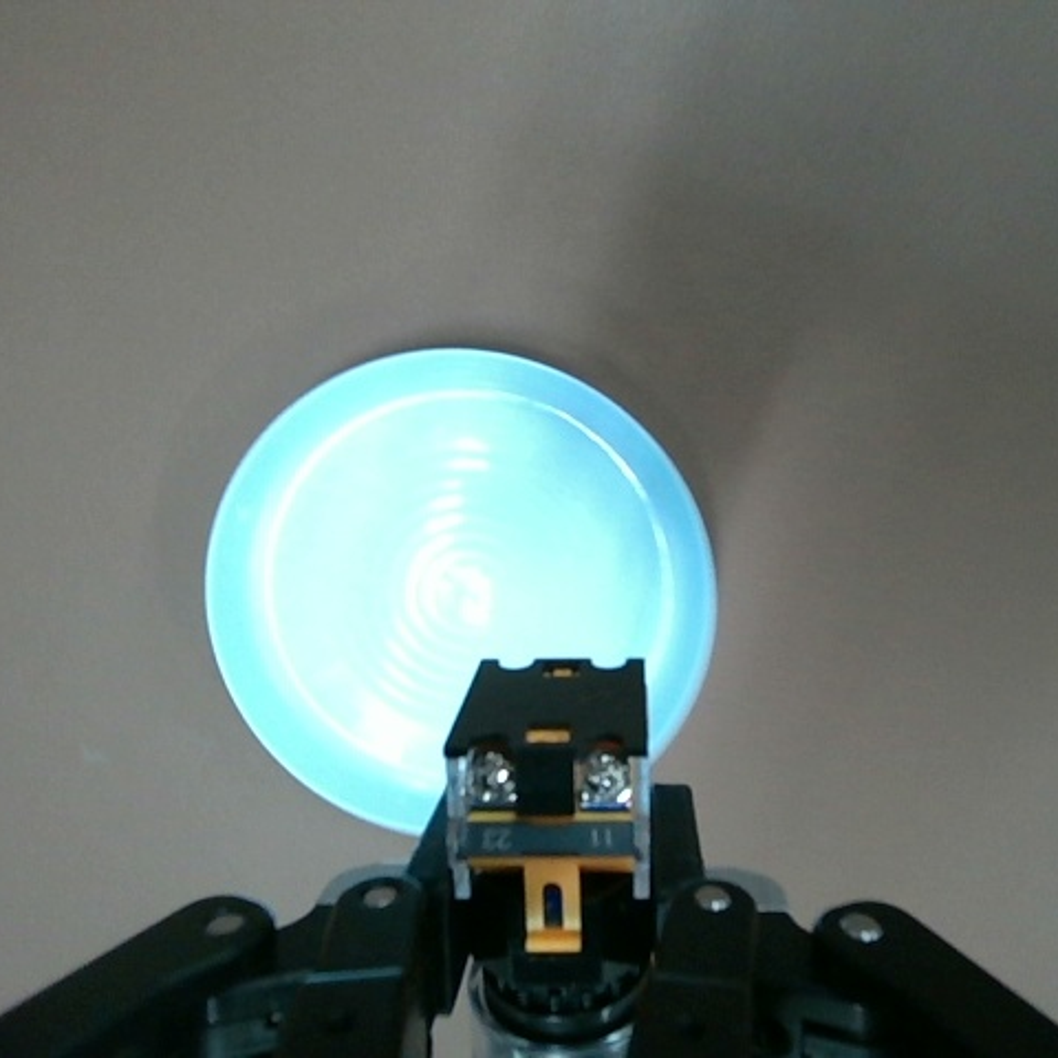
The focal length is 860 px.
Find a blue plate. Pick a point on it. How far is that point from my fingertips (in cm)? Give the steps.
Where the fingertips would meet: pixel (566, 861), depth ≈ 16.4 cm
Blue plate: pixel (452, 508), depth ≈ 31.7 cm
Forward = object depth − fingertip depth = 31.7 − 16.4 = 15.3 cm
Right of the fingertips ≈ -5.1 cm
Down from the fingertips ≈ -7.3 cm
Distance = √(forward² + right² + down²) = √(15.3² + (-5.1)² + (-7.3)²) = 17.7 cm
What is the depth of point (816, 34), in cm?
29.8
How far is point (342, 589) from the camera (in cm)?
32.0
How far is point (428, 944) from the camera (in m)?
0.118
